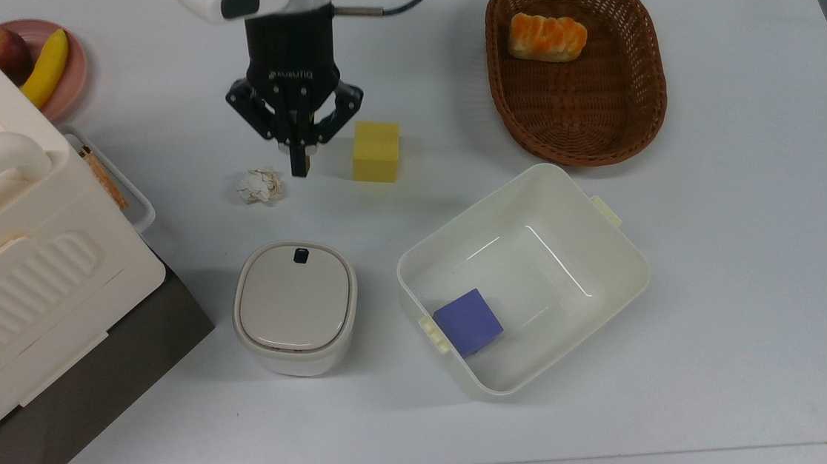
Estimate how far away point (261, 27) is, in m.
0.54
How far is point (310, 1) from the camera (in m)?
0.52
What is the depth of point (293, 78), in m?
0.59
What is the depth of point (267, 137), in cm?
63.0
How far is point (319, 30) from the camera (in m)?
0.55
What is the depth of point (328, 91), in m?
0.59
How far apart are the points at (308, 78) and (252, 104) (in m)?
0.07
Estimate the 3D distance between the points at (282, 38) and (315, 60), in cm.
3.4
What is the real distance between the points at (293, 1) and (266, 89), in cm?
10.8
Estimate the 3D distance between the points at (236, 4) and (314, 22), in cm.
7.1
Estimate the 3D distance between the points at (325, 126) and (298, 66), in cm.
7.6
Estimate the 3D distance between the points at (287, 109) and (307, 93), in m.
0.03
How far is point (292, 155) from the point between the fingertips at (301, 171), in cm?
2.9
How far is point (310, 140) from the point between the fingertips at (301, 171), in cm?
4.6
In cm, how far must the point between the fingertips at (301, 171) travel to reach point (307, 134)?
5.5
